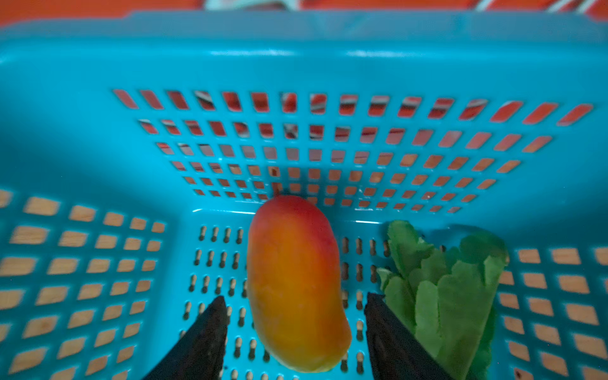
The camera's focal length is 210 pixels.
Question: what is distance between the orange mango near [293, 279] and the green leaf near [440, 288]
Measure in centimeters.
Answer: 8.3

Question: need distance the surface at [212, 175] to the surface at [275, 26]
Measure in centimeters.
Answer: 8.2

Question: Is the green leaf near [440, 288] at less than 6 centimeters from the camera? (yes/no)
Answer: no

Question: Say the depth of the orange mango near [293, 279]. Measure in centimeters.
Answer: 9.5

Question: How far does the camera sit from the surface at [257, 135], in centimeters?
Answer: 9.3

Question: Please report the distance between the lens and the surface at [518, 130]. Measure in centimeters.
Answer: 7.7

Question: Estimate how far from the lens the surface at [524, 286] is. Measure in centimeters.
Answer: 10.8

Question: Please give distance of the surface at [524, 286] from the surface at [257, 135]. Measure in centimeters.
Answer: 15.1

